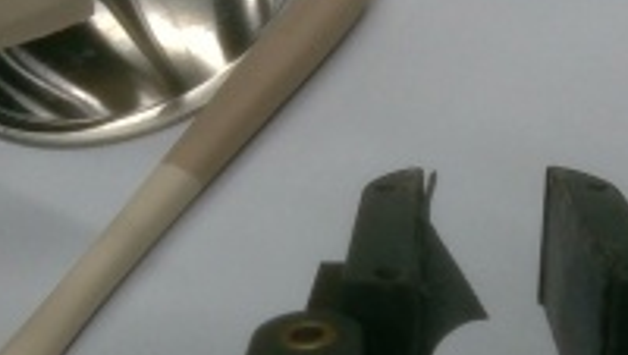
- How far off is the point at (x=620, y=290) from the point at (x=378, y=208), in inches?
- 1.4 inches.
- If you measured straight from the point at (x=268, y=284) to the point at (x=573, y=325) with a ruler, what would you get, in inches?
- 5.1 inches.
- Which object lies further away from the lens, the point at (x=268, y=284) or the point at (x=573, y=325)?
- The point at (x=268, y=284).
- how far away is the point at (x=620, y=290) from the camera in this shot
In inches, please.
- 2.7 inches.
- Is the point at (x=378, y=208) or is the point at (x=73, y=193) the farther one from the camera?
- The point at (x=73, y=193).
